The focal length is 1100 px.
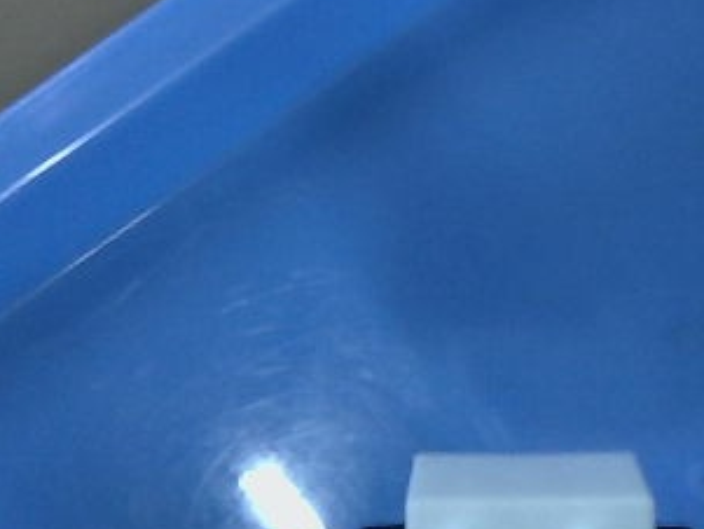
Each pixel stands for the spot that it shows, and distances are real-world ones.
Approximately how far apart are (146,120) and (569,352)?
0.091 metres

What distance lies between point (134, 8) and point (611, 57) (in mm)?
93

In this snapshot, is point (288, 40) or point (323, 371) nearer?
point (288, 40)

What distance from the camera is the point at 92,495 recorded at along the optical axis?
23.3 cm

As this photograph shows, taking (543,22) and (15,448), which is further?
(15,448)

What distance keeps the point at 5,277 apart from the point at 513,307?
9.9cm

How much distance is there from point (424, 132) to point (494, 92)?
0.051 feet

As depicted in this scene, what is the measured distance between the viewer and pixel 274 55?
0.655 feet

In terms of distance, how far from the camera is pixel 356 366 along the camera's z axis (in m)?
0.220

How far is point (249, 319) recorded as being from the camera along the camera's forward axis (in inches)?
8.70

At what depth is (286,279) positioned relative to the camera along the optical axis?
218mm

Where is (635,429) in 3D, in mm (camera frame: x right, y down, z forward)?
(56, 33, 214)

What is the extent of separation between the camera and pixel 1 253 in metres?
0.214

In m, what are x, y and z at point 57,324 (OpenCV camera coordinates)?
(-0.058, 0.012, 0.226)

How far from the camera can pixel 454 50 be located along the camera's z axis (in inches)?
8.03

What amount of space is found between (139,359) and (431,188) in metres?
0.068

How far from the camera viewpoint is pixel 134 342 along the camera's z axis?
0.225 metres

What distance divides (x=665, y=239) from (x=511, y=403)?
0.146 ft

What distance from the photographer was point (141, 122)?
20.0cm

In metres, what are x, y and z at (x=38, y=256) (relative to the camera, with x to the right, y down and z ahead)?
(-0.060, -0.002, 0.220)

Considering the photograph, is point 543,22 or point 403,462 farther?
point 403,462
